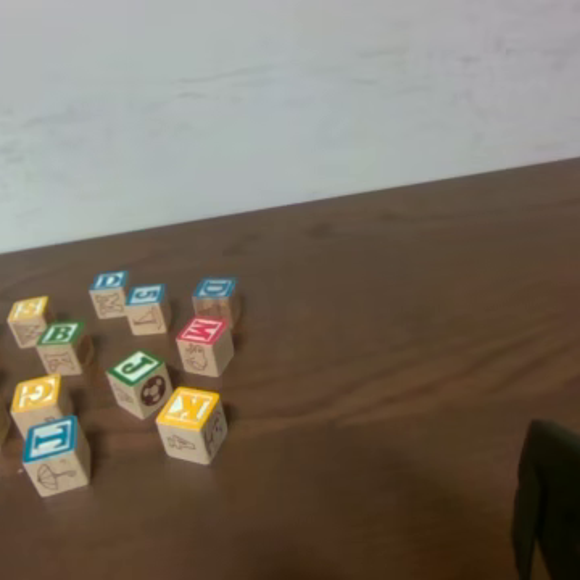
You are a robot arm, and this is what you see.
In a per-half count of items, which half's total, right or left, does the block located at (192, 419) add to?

left

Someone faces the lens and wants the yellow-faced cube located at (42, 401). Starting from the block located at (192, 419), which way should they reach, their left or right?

right

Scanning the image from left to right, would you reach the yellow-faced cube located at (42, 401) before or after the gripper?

before

